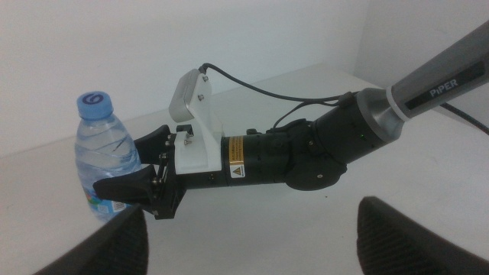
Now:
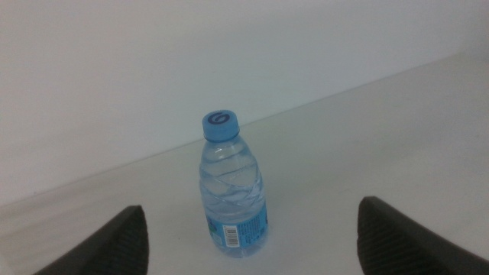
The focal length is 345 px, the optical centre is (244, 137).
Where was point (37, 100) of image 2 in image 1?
out of view
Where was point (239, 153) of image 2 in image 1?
[112, 128]
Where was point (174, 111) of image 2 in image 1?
[57, 100]
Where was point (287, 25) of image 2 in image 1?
[169, 22]
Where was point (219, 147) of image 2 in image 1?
[94, 124]
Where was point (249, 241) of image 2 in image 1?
hidden
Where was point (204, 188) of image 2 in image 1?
[82, 162]
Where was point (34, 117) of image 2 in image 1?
out of view
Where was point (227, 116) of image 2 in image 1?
[101, 97]
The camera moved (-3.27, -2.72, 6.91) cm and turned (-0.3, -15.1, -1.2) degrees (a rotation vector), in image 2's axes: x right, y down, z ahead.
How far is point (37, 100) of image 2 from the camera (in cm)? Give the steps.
Match in image 1: out of view, so can't triangulate
Depth by eye ≈ 45.5 cm
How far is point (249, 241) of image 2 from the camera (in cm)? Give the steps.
Match in image 1: hidden, so can't triangulate
Depth by eye ≈ 36.5 cm
